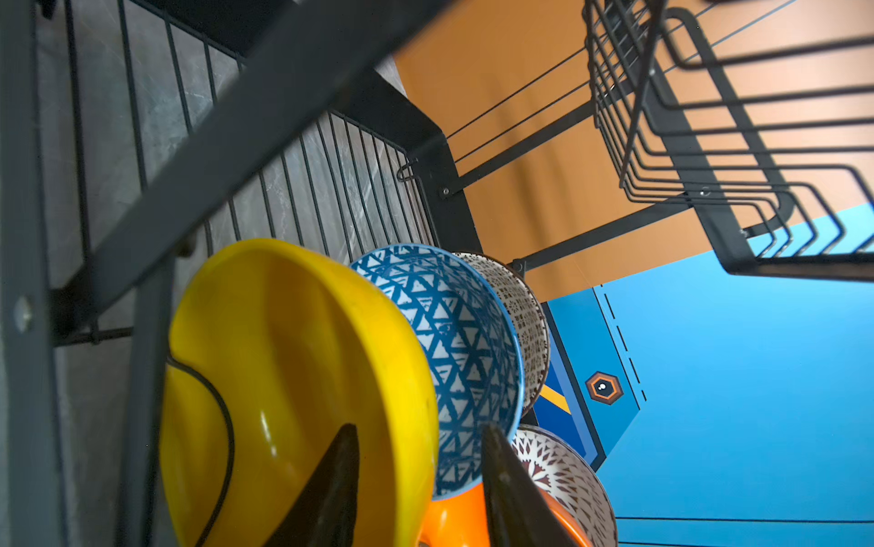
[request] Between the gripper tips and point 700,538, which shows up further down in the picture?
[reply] point 700,538
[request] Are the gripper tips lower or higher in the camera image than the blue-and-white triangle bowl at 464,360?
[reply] lower
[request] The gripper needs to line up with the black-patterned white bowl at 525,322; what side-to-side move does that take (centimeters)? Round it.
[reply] 6 to the right
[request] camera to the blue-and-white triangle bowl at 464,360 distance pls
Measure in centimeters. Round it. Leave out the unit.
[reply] 15
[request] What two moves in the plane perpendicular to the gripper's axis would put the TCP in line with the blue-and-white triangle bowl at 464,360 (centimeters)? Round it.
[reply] 2 to the right, 2 down
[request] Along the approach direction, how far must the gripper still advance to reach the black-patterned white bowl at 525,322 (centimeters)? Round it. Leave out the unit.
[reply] 9
